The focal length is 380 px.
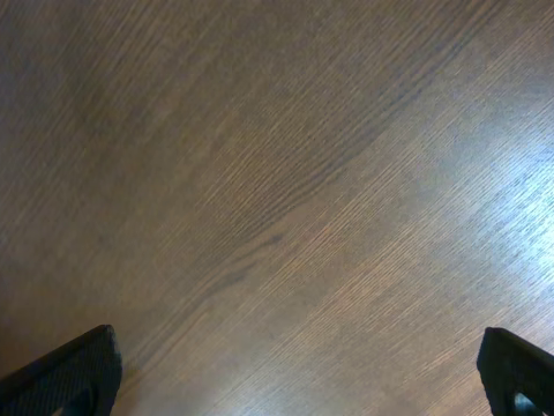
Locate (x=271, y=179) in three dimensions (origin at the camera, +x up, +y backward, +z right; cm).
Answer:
(2.3, -30.6, -0.4)

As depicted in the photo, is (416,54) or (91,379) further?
(416,54)

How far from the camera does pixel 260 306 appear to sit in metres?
0.341

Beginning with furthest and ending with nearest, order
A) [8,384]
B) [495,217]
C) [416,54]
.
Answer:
[495,217] → [416,54] → [8,384]

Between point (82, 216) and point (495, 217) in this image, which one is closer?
point (495, 217)

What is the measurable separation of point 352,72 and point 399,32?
43mm

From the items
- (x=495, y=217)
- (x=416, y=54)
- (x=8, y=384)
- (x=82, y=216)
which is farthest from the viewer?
(x=82, y=216)

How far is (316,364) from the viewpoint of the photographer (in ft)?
1.153

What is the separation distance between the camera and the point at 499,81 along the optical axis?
0.861 ft

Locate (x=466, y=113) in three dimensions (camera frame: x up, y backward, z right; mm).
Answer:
(71, -272, 143)

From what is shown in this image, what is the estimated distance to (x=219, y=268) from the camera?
33.6 centimetres

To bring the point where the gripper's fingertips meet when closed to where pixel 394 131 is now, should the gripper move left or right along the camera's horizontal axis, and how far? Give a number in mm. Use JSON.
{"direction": "right", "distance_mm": 84}

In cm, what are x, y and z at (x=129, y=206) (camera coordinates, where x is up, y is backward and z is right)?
(0.1, -33.0, -12.5)

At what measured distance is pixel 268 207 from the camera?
1.029 ft

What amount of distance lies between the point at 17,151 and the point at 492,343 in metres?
0.372

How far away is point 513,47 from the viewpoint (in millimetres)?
255

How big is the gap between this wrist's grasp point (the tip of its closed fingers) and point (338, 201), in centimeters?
21.8

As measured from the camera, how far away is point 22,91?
0.314 meters

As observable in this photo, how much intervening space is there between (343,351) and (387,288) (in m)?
0.076

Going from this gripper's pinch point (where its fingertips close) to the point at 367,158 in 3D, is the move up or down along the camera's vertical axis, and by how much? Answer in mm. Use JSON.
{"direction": "up", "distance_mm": 73}

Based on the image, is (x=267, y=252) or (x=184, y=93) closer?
(x=184, y=93)

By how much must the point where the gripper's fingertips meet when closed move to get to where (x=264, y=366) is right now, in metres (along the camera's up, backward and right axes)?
(-0.117, -0.264, -0.017)

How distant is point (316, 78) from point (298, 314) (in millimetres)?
203

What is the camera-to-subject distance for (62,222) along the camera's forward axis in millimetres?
343

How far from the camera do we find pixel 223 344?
1.175ft

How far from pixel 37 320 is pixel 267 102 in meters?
0.307

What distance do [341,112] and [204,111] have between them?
0.107m
